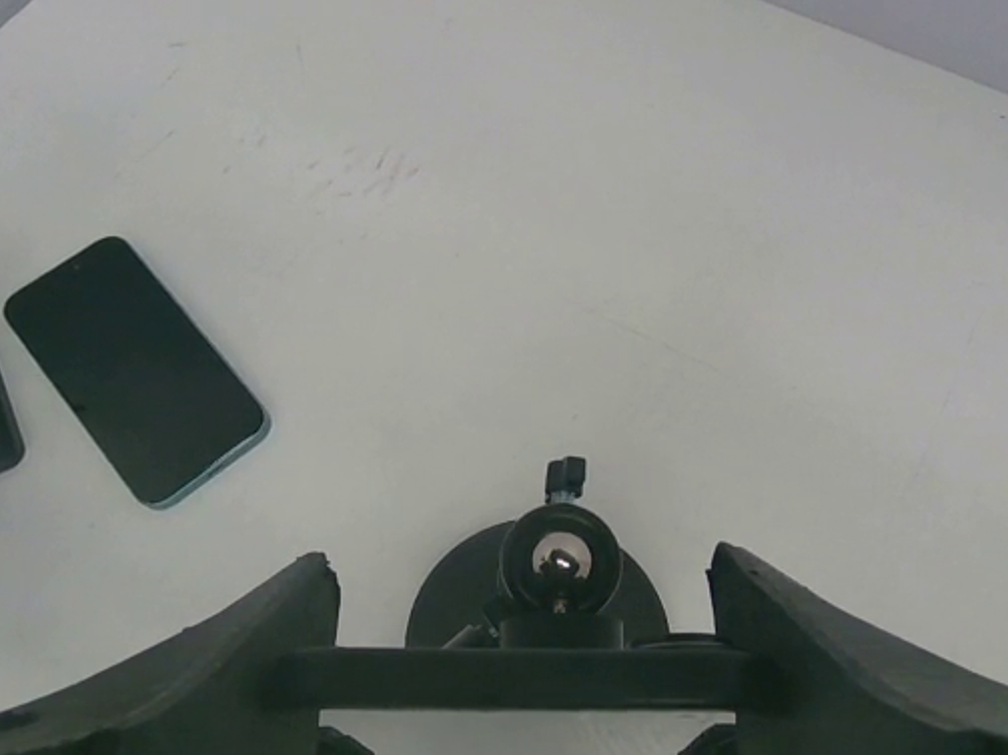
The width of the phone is 6.7 cm.
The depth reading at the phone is 37.1 cm.
